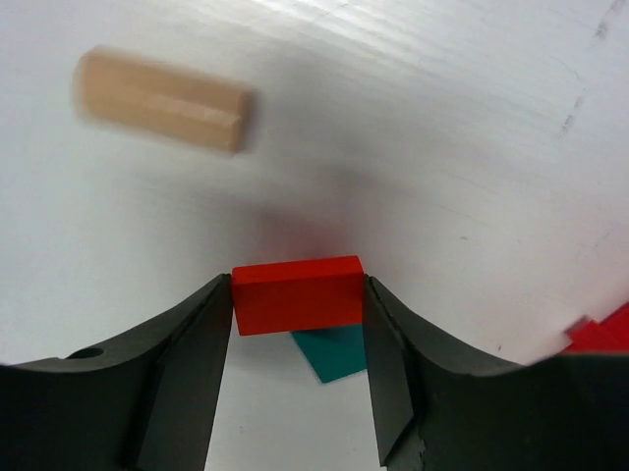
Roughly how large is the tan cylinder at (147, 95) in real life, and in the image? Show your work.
Actual size ≈ 5.5 cm
Edge pixels: (77, 77), (246, 121)
Size in the image = √((246 − 77)² + (121 − 77)²) = 175 px
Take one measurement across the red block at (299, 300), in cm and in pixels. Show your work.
Actual size ≈ 2.7 cm
Edge pixels: (296, 262), (302, 329)
Size in the image = √((302 − 296)² + (329 − 262)²) = 67 px
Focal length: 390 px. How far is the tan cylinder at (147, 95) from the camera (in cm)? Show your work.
Depth = focal length × actual size ÷ size in the image = 390 × 5.5 ÷ 175 = 12.3 cm
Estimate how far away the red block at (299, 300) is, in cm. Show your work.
Depth = focal length × actual size ÷ size in the image = 390 × 2.7 ÷ 67 = 15.7 cm
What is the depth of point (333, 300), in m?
0.148
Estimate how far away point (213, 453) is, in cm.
22.6
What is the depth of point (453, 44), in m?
0.139
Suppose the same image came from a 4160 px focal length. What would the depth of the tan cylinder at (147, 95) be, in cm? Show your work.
Depth = focal length × actual size ÷ size in the image = 4160 × 5.5 ÷ 175 = 130.7 cm
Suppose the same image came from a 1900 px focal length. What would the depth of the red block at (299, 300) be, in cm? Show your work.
Depth = focal length × actual size ÷ size in the image = 1900 × 2.7 ÷ 67 = 76.6 cm
